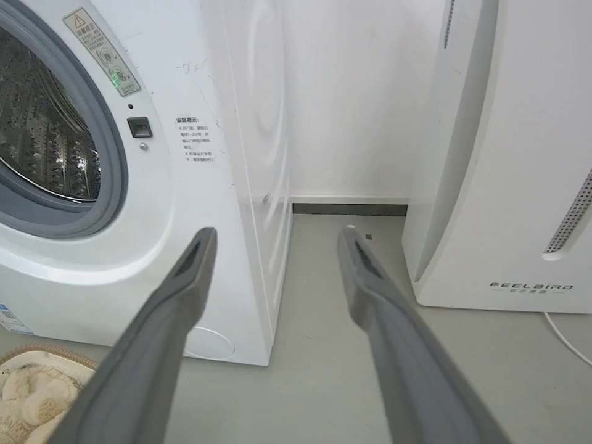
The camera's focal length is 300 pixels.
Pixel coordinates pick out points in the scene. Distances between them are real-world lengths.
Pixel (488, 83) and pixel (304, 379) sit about 55.0 cm from each other.
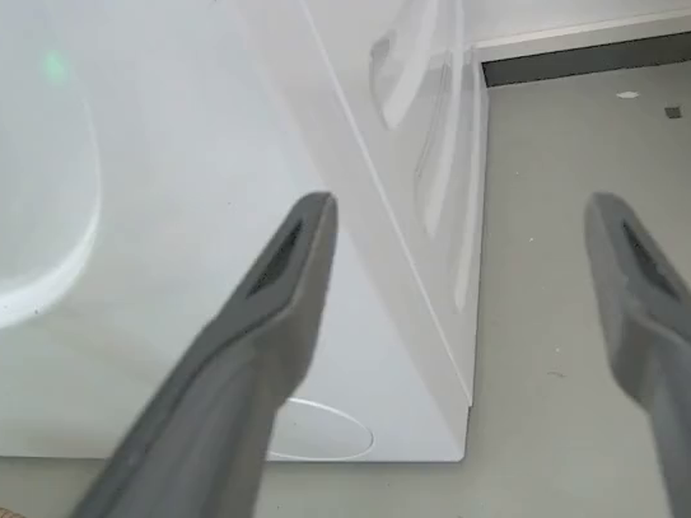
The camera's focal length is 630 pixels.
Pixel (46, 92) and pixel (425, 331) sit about 24.9 cm from each other.
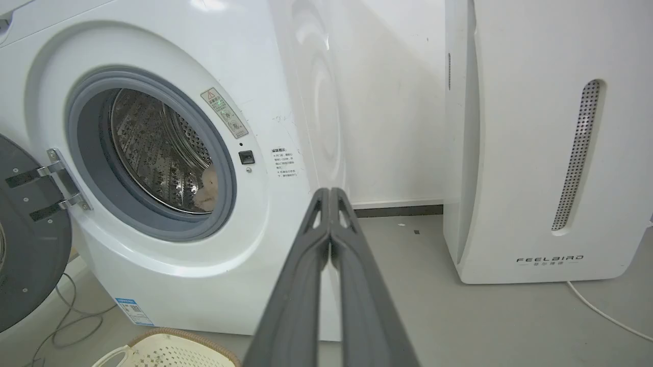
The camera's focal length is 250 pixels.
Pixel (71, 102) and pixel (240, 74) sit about 33.6 cm from each other.
